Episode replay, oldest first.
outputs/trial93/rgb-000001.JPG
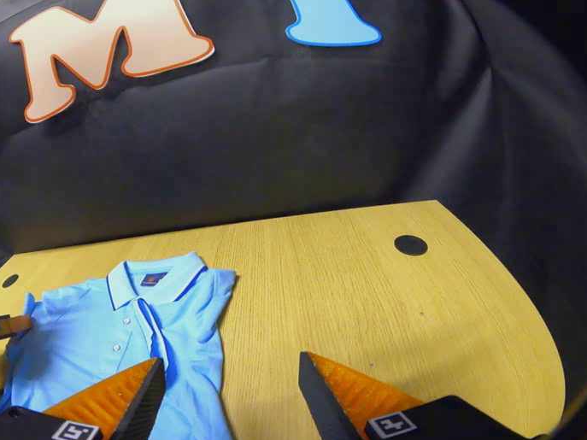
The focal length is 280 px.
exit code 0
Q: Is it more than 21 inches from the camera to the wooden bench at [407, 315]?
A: No
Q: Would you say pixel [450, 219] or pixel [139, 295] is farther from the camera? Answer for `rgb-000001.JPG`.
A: Pixel [450, 219]
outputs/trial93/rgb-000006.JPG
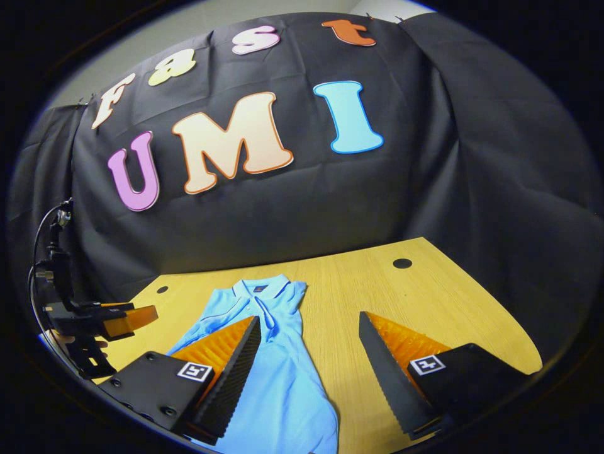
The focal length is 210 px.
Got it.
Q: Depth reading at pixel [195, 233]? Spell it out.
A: Twenty-five inches
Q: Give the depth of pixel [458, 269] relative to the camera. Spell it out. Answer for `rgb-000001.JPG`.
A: Fourteen inches
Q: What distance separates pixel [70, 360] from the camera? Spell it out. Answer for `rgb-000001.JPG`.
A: Nine inches
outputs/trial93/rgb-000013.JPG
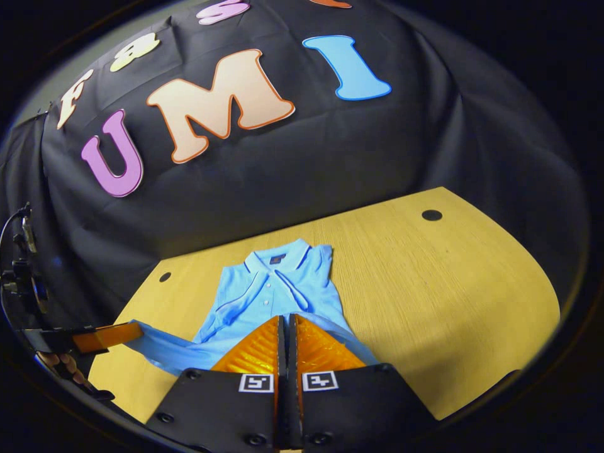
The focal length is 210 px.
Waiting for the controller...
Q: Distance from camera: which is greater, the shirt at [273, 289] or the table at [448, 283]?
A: The shirt
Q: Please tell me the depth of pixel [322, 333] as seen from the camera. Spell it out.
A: Four inches
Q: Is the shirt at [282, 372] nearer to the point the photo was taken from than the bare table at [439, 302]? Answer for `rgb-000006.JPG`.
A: Yes
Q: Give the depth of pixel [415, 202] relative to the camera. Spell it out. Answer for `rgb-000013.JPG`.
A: Twenty-one inches
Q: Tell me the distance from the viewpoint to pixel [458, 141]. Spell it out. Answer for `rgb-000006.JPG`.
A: Twenty-one inches
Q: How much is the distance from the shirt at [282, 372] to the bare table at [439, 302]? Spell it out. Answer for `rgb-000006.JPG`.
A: Thirteen inches
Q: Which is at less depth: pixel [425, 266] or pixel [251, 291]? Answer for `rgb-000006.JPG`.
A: Pixel [425, 266]
